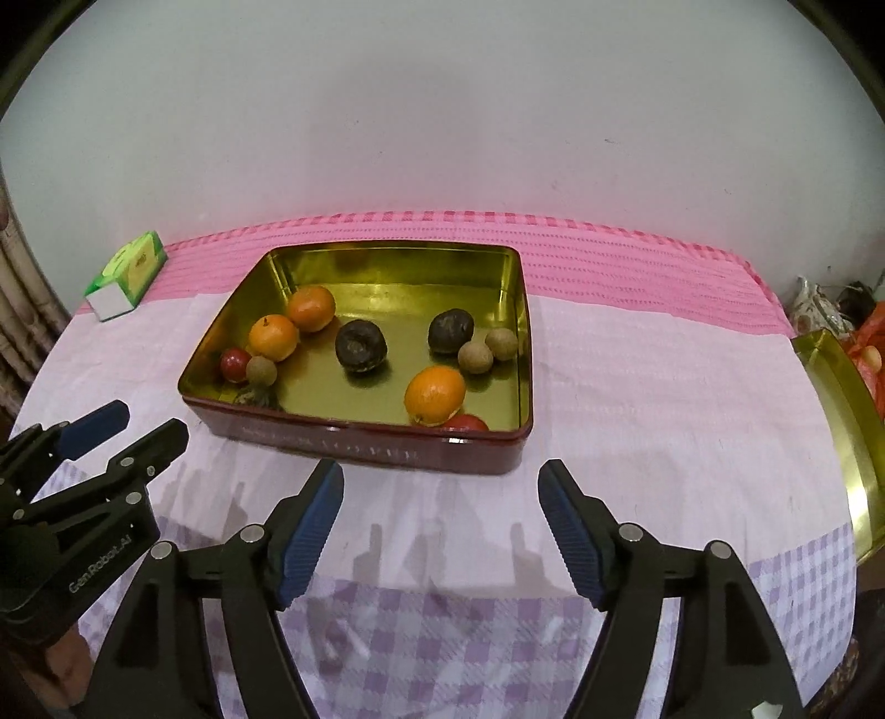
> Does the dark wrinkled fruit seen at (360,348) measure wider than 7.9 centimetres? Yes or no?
No.
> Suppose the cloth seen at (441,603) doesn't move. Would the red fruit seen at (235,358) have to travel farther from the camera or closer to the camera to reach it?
closer
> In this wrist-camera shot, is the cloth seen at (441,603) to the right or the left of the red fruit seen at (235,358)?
right
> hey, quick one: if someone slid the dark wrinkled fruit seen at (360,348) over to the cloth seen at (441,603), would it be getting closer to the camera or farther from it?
closer
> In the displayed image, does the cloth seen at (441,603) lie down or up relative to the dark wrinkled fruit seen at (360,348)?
down
